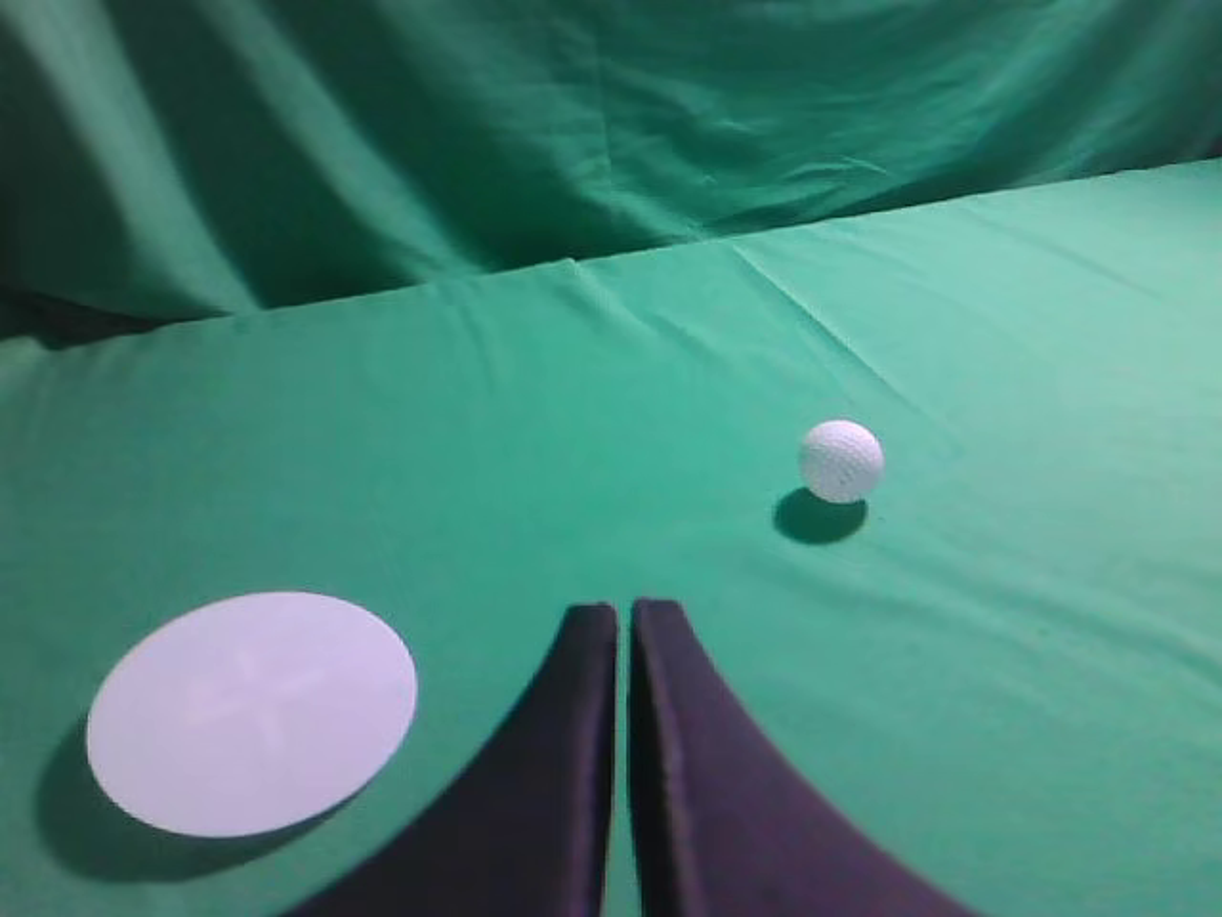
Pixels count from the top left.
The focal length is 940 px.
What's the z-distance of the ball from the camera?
43.8 centimetres
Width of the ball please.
3.8 centimetres
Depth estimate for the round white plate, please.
36.2 centimetres
